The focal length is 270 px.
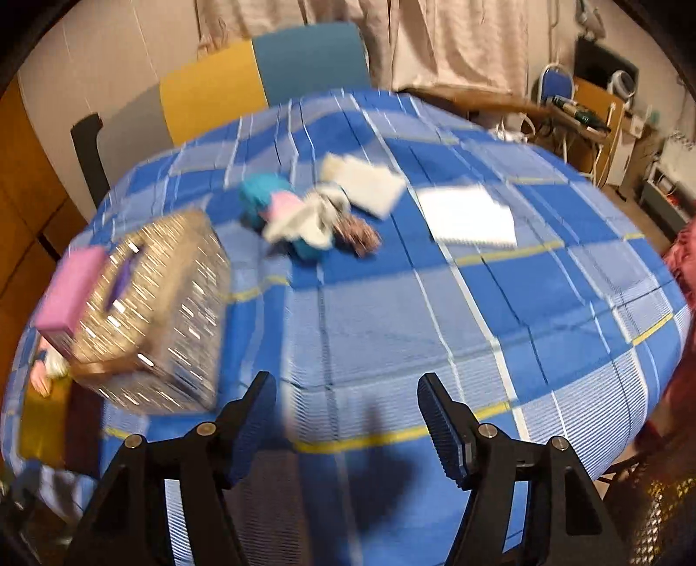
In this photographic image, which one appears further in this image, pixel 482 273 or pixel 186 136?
pixel 186 136

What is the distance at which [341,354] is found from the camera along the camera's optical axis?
217 millimetres

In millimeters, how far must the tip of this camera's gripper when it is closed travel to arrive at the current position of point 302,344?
105

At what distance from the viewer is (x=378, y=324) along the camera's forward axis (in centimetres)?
23.0

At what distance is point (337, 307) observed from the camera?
248mm

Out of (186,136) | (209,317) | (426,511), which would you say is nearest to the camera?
(426,511)

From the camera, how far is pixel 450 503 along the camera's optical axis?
13.5 cm

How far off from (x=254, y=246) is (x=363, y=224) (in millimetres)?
137

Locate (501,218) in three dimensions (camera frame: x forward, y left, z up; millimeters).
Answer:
(277, -190, 105)

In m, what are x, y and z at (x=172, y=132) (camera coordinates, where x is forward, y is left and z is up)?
(0.667, 0.630, 0.626)

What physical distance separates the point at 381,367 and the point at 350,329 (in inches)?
1.77

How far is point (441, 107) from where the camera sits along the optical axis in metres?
0.66

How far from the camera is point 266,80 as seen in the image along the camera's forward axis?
64.2cm

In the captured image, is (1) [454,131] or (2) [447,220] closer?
(2) [447,220]

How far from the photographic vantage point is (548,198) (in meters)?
0.31

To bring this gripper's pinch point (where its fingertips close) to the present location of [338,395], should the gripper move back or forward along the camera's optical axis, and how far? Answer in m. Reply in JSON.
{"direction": "forward", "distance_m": 0.067}

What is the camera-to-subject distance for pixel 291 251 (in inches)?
11.63

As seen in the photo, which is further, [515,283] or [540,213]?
[540,213]

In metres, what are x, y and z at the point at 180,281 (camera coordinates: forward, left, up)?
(0.170, 0.122, 0.017)

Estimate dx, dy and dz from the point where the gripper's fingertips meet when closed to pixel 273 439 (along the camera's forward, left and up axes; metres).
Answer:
(0.042, 0.053, -0.061)

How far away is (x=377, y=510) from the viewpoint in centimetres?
14.1

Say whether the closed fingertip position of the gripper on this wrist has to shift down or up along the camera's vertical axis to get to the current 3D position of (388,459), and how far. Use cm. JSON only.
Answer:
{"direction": "down", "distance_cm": 7.1}

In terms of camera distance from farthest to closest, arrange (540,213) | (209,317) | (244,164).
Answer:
(244,164)
(540,213)
(209,317)

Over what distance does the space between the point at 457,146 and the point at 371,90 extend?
546mm

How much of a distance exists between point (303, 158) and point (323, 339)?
0.41 metres

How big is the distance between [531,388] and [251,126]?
89.2 centimetres

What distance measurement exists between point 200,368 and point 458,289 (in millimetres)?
232
